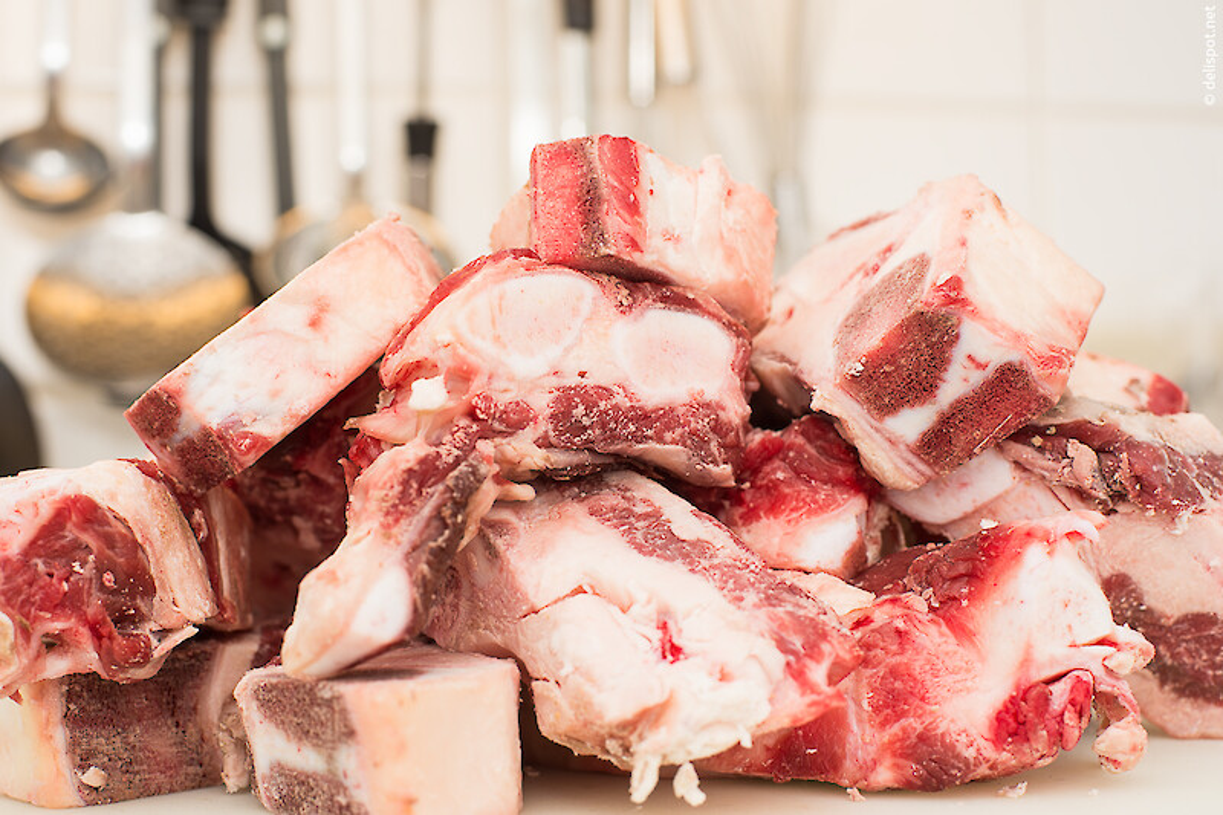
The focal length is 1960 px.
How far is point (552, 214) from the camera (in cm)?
55.8
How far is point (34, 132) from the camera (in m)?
1.085
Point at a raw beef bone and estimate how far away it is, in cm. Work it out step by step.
Position in the image: (969, 670)
Edge pixels: (703, 768), (1107, 606)
Apparent size = √((1107 − 703)² + (768 − 606)²) = 435 px
Actual size ≈ 11.9 cm
Distance from the camera = focal length × actual size / apparent size = 1960 × 11.9 / 435 = 53.6 cm
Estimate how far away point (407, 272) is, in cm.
57.8
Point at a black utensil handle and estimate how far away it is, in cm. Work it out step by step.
Position in the image: (201, 130)
Edge pixels: (199, 25), (202, 231)
Apparent size = √((202 − 199)² + (231 − 25)²) = 206 px
Actual size ≈ 11.5 cm
Distance from the camera = focal length × actual size / apparent size = 1960 × 11.5 / 206 = 109.4 cm
